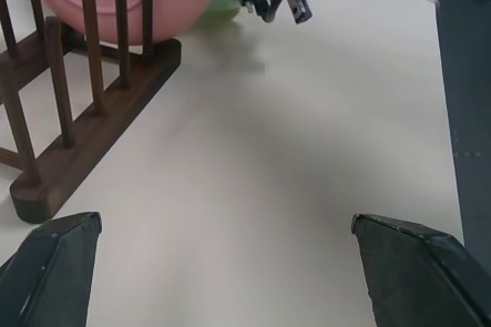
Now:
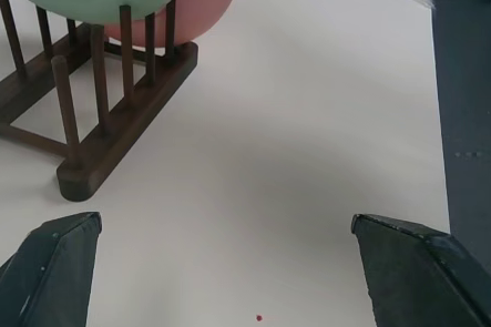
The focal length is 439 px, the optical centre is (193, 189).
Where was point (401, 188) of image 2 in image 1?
[408, 205]
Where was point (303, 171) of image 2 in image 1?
[296, 185]
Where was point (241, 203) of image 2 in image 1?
[225, 224]
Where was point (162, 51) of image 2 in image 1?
[139, 49]
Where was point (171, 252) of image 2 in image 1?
[142, 285]
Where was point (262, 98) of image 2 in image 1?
[251, 101]
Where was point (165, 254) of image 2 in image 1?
[135, 288]
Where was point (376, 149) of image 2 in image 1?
[379, 158]
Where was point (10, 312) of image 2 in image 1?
on the gripper
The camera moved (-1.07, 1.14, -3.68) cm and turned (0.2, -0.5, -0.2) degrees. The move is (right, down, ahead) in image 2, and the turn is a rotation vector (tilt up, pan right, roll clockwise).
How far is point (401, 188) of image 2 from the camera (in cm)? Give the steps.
In image 1: (408, 205)
Lens distortion: small
Without the rotation = (408, 205) rotated by (-0.2, 0.5, 0.2) degrees = (413, 207)
Parallax in y = 207 - 188 = 19 px
Pixels from centre = 207 - 189 = 18 px
Depth = (focal length * move down - pixels from centre * move ahead) / parallax = (439 * 1.14 - 18 * (-3.68)) / 19 = (500.46 - (-66.24)) / 19 = 566.7 / 19 = 29.8 cm
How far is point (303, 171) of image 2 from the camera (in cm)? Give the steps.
In image 1: (296, 185)
Lens distortion: small
Without the rotation = (296, 185) rotated by (-0.2, 0.5, 0.2) degrees = (300, 187)
Parallax in y = 187 - 171 = 16 px
Pixels from centre = 187 - 189 = -2 px
Depth = (focal length * move down - pixels from centre * move ahead) / parallax = (439 * 1.14 - (-2) * (-3.68)) / 16 = (500.46 - 7.36) / 16 = 493.1 / 16 = 30.8 cm
